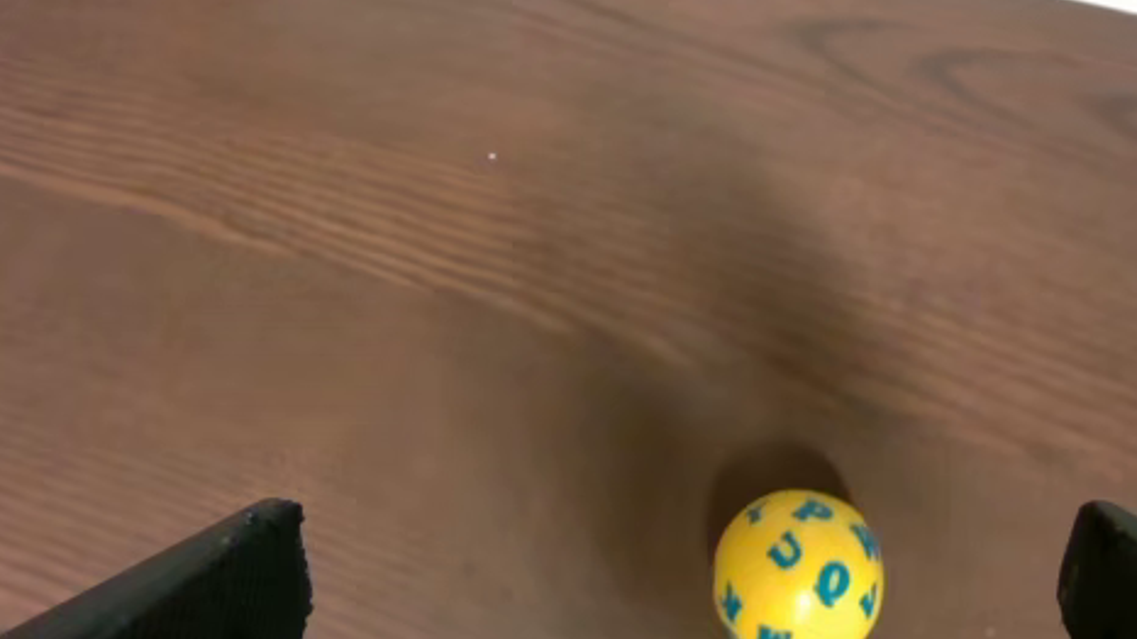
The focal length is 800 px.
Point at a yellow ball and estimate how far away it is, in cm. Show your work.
Position in the image: (796, 567)
Opposite edges: (716, 580), (882, 580)
Apparent span = 882 - 716 = 166 px
True span ≈ 6.1 cm
Depth = focal length · true span / apparent span = 800 · 6.1 / 166 = 29.4 cm
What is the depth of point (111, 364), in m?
0.375
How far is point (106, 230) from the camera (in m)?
0.414
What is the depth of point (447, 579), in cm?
33.4
